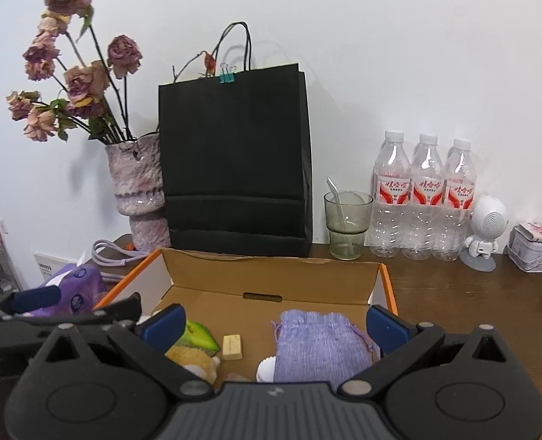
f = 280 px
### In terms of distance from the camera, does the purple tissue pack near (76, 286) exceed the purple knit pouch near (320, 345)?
yes

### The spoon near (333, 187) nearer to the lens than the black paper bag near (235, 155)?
no

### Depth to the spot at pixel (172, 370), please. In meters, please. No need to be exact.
Close to 0.06 m.

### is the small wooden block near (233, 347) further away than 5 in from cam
yes

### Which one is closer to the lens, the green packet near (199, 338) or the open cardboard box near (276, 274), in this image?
The green packet, by the look of it.

